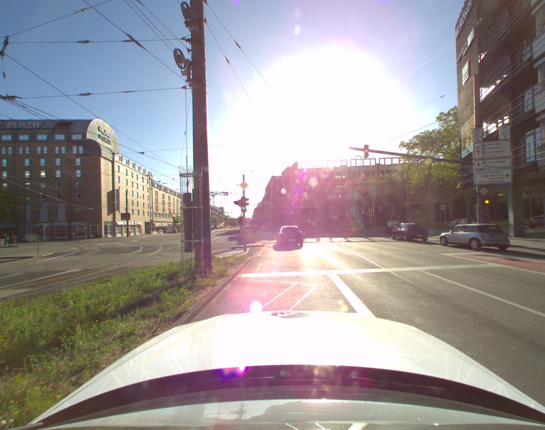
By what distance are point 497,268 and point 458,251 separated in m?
5.10

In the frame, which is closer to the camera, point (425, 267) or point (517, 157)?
point (425, 267)

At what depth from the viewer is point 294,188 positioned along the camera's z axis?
241ft

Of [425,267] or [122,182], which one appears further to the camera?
[122,182]

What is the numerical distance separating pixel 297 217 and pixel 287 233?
54.7 meters

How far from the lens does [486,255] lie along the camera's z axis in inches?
376

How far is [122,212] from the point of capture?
68.0 meters

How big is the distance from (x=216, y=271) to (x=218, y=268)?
160mm

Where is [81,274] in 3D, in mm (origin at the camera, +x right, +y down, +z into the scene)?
(-7259, 2267, 9573)

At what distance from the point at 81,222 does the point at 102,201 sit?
6.49 metres

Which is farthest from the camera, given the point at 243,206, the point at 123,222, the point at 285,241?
the point at 123,222

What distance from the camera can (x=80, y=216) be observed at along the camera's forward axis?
5876cm

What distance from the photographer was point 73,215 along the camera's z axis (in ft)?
193

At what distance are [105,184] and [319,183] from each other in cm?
5521

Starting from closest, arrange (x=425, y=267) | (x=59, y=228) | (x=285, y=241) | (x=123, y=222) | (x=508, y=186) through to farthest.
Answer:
(x=425, y=267) → (x=285, y=241) → (x=508, y=186) → (x=59, y=228) → (x=123, y=222)

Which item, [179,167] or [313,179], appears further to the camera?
[313,179]

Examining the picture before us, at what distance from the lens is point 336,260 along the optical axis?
30.7ft

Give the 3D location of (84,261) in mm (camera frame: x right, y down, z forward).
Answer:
(-10240, 2550, 13719)

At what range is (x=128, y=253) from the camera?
1734 centimetres

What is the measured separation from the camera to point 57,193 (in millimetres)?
58773

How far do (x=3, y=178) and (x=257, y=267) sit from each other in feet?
263

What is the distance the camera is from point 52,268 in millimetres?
11688

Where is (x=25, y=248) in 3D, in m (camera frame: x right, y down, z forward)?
(-27.84, 3.76, 28.92)
